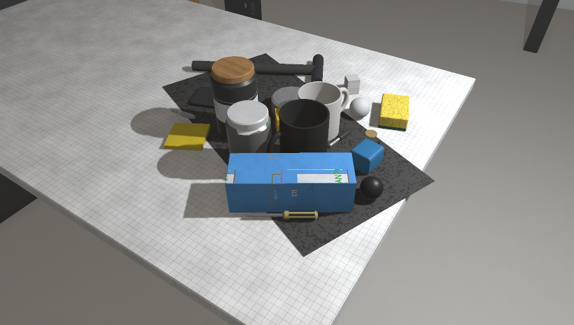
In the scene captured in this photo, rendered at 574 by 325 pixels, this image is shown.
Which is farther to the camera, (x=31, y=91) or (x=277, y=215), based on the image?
(x=31, y=91)

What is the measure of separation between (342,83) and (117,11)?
2.611 feet

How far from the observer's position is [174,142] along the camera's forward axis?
0.818m

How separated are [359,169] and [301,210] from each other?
153 millimetres

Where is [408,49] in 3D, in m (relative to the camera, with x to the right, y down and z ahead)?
(0.750, -0.696, 2.583)

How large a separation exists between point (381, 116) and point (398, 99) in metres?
0.072

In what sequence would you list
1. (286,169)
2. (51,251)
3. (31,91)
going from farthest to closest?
(51,251), (31,91), (286,169)

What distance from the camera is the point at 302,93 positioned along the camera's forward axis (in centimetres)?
82.5

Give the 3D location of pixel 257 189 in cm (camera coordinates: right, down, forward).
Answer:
(-4.6, 4.2, 65.7)

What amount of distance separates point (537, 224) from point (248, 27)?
1.270m

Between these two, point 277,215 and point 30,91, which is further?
point 30,91

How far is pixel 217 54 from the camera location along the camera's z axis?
3.613ft

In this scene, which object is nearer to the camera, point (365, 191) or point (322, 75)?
point (365, 191)

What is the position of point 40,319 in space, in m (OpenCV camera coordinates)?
(-0.768, 0.489, 1.307)

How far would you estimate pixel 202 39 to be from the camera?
1166mm

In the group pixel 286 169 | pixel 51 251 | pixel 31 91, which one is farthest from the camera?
pixel 51 251

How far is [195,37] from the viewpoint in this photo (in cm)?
117.5

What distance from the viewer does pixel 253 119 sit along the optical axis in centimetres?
68.5

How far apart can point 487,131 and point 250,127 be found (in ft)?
5.404

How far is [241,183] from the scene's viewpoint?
649 millimetres

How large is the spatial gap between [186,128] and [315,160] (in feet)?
1.004

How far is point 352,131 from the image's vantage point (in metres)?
0.852

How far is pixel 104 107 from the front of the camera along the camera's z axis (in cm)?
92.7
